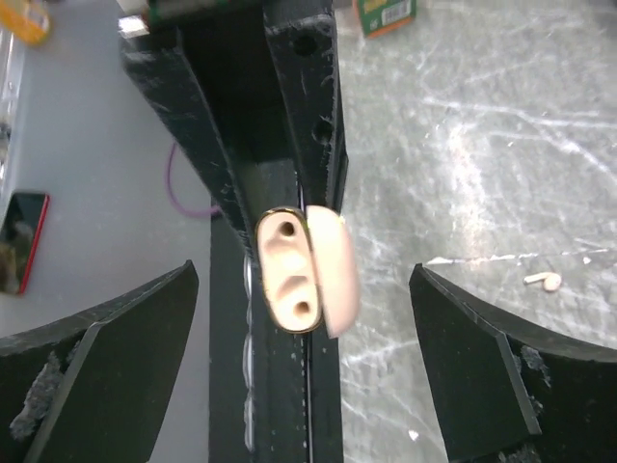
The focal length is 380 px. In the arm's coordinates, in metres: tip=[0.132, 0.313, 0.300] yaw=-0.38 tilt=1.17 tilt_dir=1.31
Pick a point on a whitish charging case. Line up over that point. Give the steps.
Whitish charging case: pixel (309, 272)
Going straight down, the gripper lands at: (309, 280)
Error right in the picture ~ 0.001 m
Error up in the picture ~ 0.004 m
Picture right, in the arm's axes = (cos(yaw), sin(yaw)) = (cos(-0.38), sin(-0.38)) = (0.929, -0.371)
Picture up, in the arm's axes = (-sin(yaw), cos(yaw)) = (0.371, 0.929)
Move = error right * picture right + error up * picture up = 0.001 * (0.929, -0.371) + 0.004 * (0.371, 0.929) = (0.002, 0.003) m
New position = tip + move = (0.132, 0.313) + (0.002, 0.003) = (0.134, 0.316) m
Length of the move = sqrt(0.002**2 + 0.003**2) = 0.004 m
Lined up before moving (within 0.02 m)? 0.004 < 0.02, so yes
